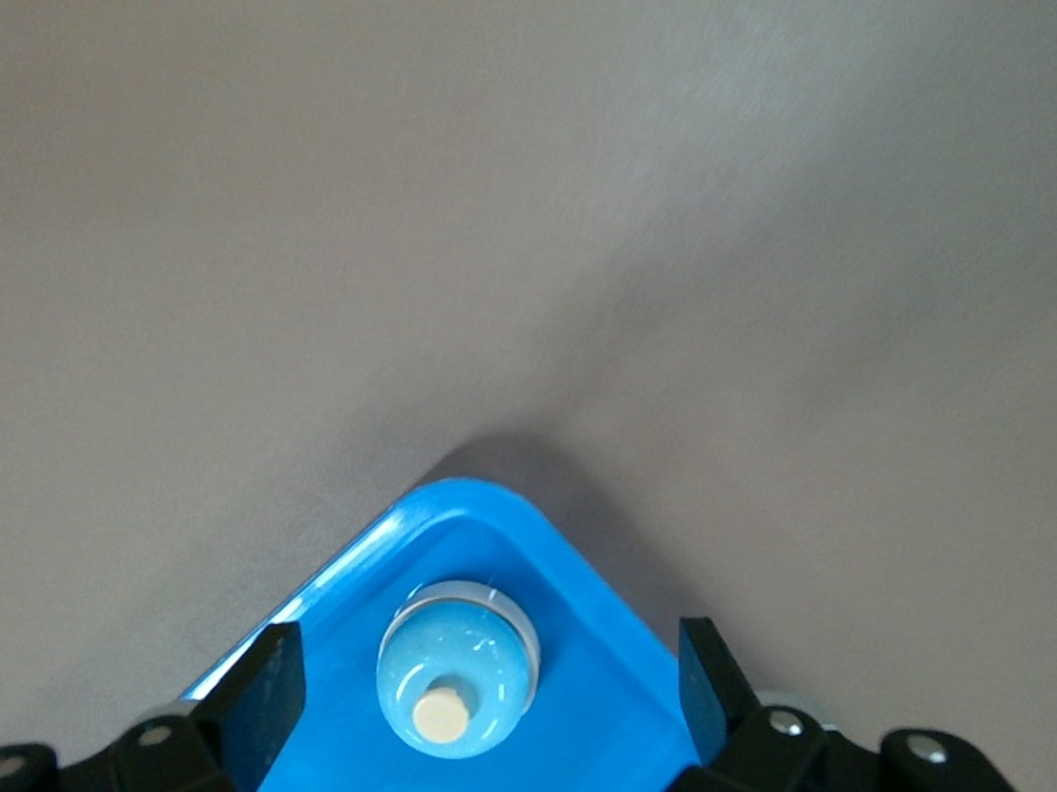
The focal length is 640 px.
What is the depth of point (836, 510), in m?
0.247
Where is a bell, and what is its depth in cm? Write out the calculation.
Pixel: (458, 660)
Edge pixels: (450, 758), (464, 584)
Apparent span = sqrt((464 - 450)^2 + (758 - 584)^2) = 175 px
Real span: about 6.3 cm
Depth = focal length * real span / apparent span = 640 * 6.3 / 175 = 23.0 cm
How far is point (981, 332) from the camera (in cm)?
23.3
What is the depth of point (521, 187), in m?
0.239
